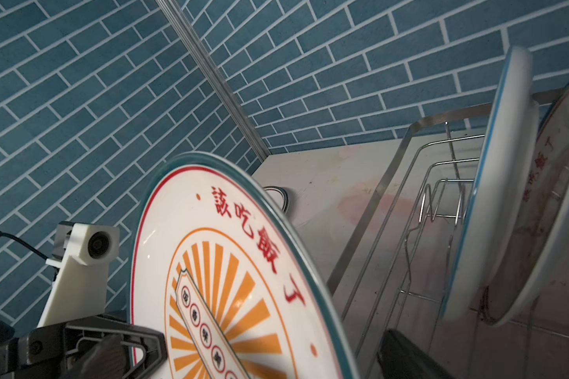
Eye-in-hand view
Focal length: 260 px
- Is the dish rack at pixel (537,367) closer to the camera or farther from it than the top plate at pixel (511,127)?
(a) closer (b) farther
- (b)
- The top plate at pixel (511,127) remains still. In the picture, must the dish rack at pixel (537,367) travel down or up to get to it?
(a) up (b) down
- (a)
- In the camera image, which side of the dish rack at pixel (537,367) is the gripper on: left or right?
(a) left (b) right
- (a)
- Quick question: does the top plate at pixel (511,127) need to move left to line up with the motionless gripper?
(a) Yes (b) No
- (a)
